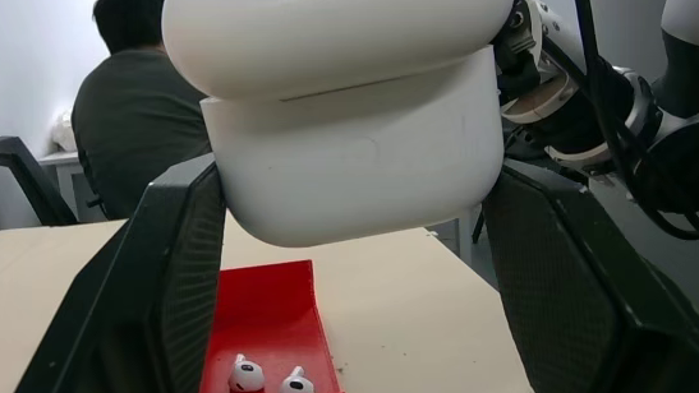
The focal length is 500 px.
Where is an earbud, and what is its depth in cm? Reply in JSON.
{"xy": [248, 375], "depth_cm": 26.2}
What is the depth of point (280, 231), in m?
0.089
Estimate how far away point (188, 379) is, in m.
0.071
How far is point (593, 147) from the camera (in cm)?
27.7
